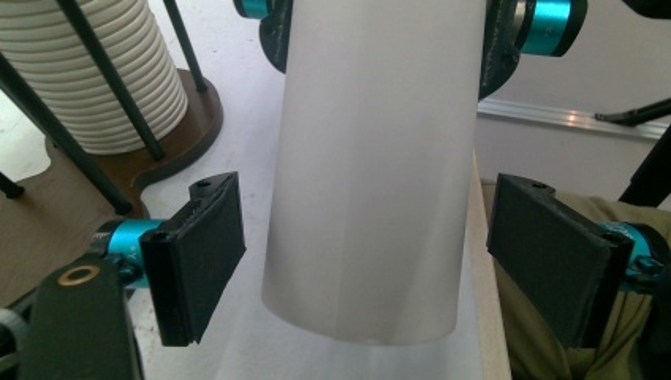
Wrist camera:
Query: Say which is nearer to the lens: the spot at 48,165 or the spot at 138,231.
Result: the spot at 138,231
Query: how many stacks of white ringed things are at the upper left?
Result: just one
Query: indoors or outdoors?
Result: indoors
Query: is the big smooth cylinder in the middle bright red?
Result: no, it's whitish grey
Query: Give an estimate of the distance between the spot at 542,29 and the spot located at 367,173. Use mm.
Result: ~65 millimetres
